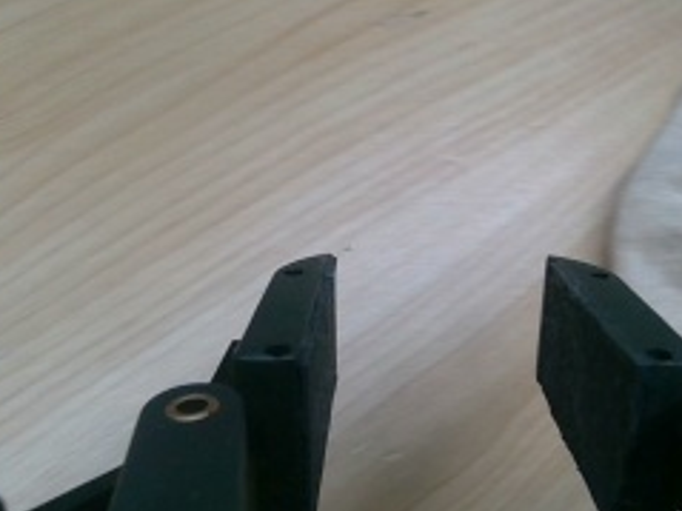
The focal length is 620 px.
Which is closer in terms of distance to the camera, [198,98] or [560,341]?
[560,341]

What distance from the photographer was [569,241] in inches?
6.48

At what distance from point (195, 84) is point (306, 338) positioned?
0.457 ft

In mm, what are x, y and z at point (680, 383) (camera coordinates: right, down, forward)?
(39, 15, 69)

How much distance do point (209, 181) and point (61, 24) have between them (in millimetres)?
86

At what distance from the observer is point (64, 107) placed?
0.632ft

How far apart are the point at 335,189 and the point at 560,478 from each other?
0.308ft

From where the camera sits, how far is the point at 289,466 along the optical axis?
0.250 ft

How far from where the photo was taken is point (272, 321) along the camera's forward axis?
0.08 metres

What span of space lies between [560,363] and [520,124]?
11.1 centimetres

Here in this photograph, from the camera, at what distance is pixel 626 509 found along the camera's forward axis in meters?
0.07

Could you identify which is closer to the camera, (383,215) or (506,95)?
(383,215)

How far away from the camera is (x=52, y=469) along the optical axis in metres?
0.14

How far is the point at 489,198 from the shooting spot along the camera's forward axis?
0.17 metres

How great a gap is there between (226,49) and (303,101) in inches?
1.35

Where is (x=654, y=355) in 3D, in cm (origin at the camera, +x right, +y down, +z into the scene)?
(3.8, 1.2, 7.2)

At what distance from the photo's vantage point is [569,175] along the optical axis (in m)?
0.18

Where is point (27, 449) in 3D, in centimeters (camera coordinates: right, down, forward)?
(-6.9, 4.3, 14.0)

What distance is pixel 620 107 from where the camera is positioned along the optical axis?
18.9 cm

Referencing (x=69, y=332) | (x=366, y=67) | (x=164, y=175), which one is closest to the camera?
(x=69, y=332)

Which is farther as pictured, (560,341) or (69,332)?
(69,332)

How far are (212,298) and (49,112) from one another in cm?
8.3

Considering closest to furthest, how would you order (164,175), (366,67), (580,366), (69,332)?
(580,366) < (69,332) < (164,175) < (366,67)
